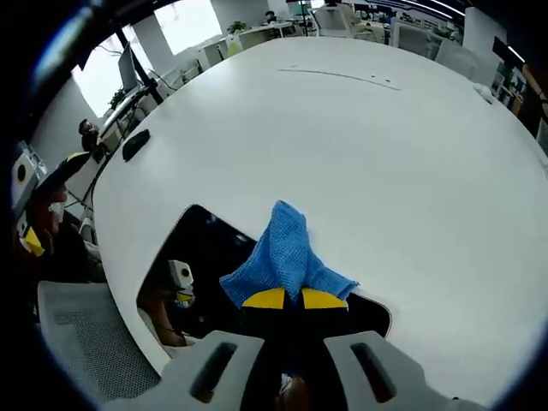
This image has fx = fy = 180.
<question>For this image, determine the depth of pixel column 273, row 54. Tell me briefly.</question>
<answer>Maybe 48.7 cm.</answer>
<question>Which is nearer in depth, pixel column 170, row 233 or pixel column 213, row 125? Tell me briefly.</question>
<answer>Pixel column 170, row 233 is the nearer one.</answer>
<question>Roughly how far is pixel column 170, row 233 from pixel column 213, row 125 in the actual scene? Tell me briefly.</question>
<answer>Roughly 19.9 cm.</answer>
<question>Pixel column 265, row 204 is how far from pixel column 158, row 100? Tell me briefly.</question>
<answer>I'd say 93.4 cm.</answer>
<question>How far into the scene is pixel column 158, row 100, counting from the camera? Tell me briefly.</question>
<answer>Pixel column 158, row 100 sits about 62.7 cm away.</answer>
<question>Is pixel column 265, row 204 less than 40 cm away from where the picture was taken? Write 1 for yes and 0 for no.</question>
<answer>1</answer>
